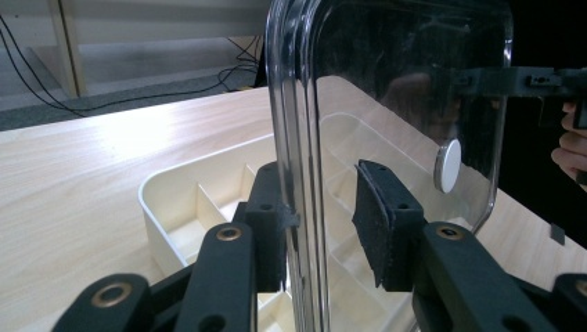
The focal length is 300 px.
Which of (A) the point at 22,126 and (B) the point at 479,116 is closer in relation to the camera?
(B) the point at 479,116

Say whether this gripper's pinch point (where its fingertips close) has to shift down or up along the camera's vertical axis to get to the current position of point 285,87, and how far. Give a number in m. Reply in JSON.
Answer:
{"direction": "up", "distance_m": 0.026}

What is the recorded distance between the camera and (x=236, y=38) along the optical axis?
189.6 cm

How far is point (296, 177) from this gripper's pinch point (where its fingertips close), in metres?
0.033

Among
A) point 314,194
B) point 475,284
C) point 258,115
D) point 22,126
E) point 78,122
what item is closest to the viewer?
point 475,284

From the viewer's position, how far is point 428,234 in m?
0.067

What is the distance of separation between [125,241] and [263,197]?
24.5 cm

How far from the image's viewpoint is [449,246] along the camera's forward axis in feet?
0.206

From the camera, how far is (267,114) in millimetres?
492

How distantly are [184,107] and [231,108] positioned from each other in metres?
0.071

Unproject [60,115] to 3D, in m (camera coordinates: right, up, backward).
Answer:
(-0.950, 0.205, -1.216)

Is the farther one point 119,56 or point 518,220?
point 119,56

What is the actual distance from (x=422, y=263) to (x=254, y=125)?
410mm

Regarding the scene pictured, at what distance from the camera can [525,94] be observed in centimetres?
26.0

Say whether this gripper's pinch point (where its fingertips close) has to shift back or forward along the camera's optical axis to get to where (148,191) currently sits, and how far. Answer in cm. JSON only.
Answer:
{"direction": "forward", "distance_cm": 12.6}

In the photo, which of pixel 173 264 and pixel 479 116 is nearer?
pixel 173 264

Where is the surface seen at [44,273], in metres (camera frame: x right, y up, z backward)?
(-0.196, -0.086, -0.236)

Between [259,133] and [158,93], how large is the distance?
4.458 feet

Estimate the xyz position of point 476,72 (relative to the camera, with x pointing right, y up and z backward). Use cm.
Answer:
(15.9, 8.0, -25.6)

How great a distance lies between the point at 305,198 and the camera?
0.268 ft

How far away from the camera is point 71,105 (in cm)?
128.2

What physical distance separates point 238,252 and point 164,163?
0.320 metres

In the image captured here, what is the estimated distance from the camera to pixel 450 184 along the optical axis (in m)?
0.235

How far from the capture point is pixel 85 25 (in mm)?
1181

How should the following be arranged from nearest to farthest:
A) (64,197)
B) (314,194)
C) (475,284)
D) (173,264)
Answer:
(475,284), (314,194), (173,264), (64,197)

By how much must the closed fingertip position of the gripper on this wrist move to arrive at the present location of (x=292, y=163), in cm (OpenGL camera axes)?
(-1.1, 0.7, 3.2)

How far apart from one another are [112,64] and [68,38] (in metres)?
0.347
